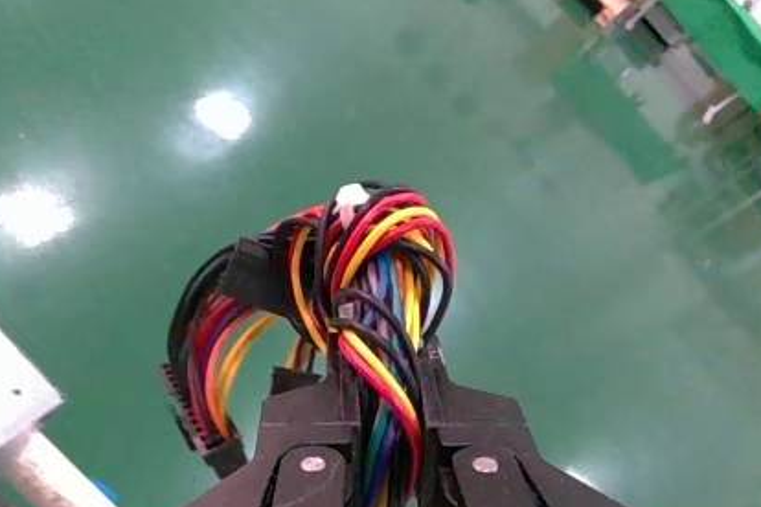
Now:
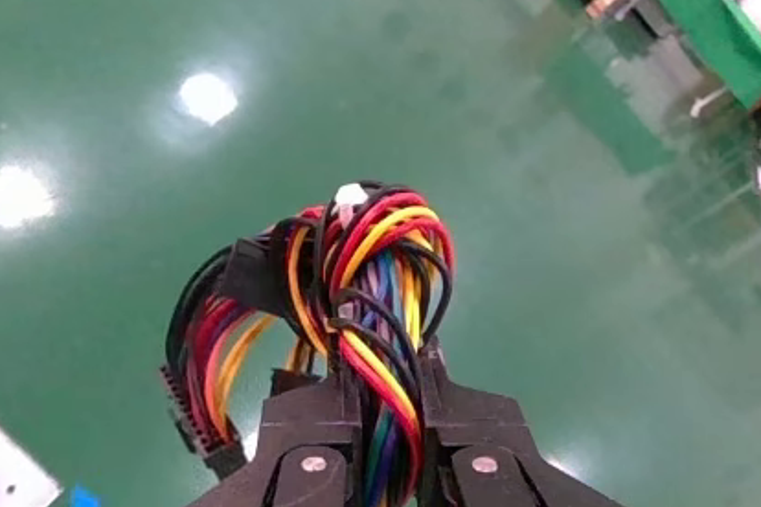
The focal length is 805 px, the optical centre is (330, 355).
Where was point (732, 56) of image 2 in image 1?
[743, 62]
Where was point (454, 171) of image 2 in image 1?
[465, 178]
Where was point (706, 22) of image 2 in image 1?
[717, 30]
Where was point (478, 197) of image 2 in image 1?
[489, 203]
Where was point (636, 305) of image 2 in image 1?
[651, 310]
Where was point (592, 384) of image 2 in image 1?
[606, 387]
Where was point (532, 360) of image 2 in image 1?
[545, 363]
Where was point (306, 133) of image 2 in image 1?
[317, 142]
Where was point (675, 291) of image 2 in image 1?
[690, 295]
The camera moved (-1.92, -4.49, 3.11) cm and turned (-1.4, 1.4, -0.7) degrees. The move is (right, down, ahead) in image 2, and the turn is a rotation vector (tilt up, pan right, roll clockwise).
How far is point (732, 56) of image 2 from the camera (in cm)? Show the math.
Match in image 1: (743, 62)
Lens distortion: small
Without the rotation = (743, 62) rotated by (1.4, -1.4, 0.7) degrees = (726, 48)
Shift in y = 48 - 56 = -8 px, too small to triangulate
Depth by eye ≈ 444.5 cm
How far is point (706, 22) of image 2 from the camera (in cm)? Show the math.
Match in image 1: (717, 30)
Lens distortion: small
Without the rotation = (717, 30) rotated by (1.4, -1.4, 0.7) degrees = (701, 15)
Shift in y = 15 - 22 = -7 px, too small to triangulate
Depth by eye ≈ 438.4 cm
